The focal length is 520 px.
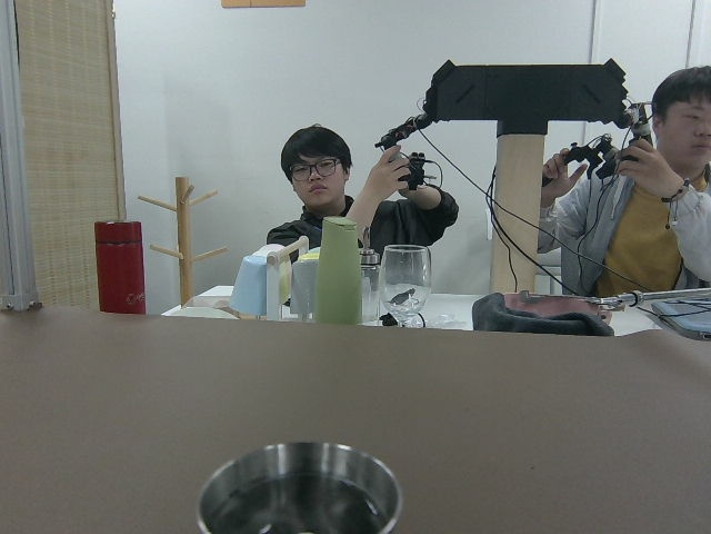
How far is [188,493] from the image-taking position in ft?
1.025

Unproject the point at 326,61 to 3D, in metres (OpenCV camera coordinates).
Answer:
(-0.140, -0.971, 2.411)

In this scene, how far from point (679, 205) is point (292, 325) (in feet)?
3.161

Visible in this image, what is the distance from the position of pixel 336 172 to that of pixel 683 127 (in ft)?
2.851

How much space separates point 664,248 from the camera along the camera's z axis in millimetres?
1382

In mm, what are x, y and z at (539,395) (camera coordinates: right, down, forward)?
(163, 112, 460)

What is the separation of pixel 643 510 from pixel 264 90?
2.445 meters

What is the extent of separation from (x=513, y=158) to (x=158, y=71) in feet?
6.449

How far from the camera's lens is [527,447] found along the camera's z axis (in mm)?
371

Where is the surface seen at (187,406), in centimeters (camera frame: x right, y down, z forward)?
(-14.0, 11.3, 42.8)

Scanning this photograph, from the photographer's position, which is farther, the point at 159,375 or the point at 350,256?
the point at 350,256

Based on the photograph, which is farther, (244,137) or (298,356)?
(244,137)

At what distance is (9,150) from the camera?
2.176ft

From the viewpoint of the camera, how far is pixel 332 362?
53.5 cm

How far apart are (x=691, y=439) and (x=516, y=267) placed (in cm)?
84.6

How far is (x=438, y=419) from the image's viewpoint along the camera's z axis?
412 millimetres

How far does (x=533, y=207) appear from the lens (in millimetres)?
1195

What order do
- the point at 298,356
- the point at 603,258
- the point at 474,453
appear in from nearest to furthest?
the point at 474,453
the point at 298,356
the point at 603,258

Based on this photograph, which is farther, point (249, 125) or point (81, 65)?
point (249, 125)

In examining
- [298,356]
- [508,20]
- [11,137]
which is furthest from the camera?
[508,20]

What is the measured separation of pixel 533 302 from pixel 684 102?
0.768m

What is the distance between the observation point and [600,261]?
1.506 metres

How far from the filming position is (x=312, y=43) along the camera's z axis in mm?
2403
